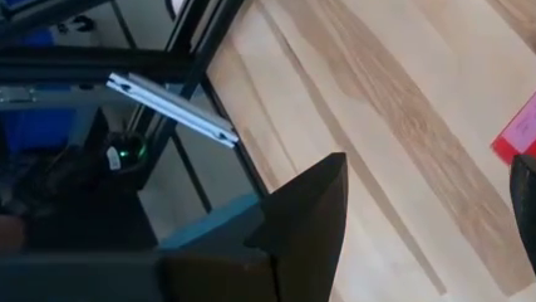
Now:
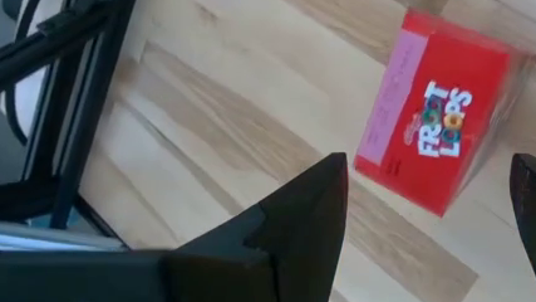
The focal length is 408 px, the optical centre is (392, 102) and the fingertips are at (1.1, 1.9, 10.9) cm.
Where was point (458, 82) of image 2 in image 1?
out of view
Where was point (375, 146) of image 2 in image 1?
[523, 135]
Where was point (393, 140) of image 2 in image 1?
out of view
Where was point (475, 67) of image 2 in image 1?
out of view
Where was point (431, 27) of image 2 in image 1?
out of view
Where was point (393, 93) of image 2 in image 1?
out of view
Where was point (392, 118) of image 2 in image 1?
out of view
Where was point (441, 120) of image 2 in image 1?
out of view
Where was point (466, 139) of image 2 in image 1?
out of view
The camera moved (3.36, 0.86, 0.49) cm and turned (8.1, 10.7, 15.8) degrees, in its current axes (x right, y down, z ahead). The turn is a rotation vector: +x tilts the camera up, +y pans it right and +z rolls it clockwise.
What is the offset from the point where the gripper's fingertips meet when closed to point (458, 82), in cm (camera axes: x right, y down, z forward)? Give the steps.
Same point in image 1: out of view, so can't triangulate
Depth by eye ≈ 15.2 cm
Right of the camera = (x − centre x) × depth / focal length = (458 − 392) × 15.2 / 408 = 2.5 cm
Down from the camera = (y − centre y) × depth / focal length = (82 − 102) × 15.2 / 408 = -0.7 cm
From the fingertips = (right, down, depth) − fingertips = (2.5, -0.7, 15.2) − (1.1, 1.9, 10.9) = (1.4, -2.6, 4.3) cm
Between the fingers? no
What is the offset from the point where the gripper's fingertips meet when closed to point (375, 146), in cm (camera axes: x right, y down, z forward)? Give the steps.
Same point in image 1: (523, 135)
Lens distortion: small
With the camera's turn undone = (523, 135) rotated by (-8.1, -10.7, -15.8) degrees = (457, 165)
Shift in x = 457 − 375 = 82 px
Pixels from centre = 457 − 392 = 65 px
Depth = (focal length × move right − pixels from centre × move ahead) / shift = (408 × 3.36 − 65 × 0.49) / 82 = (1370.88 − 31.85) / 82 = 1339.03 / 82 = 16.3 cm
Right of the camera = (x − centre x) × depth / focal length = (375 − 392) × 16.3 / 408 = -0.7 cm
Down from the camera = (y − centre y) × depth / focal length = (146 − 102) × 16.3 / 408 = 1.8 cm
From the fingertips = (right, down, depth) − fingertips = (-0.7, 1.8, 16.3) − (1.1, 1.9, 10.9) = (-1.8, -0.1, 5.4) cm
Between the fingers? no
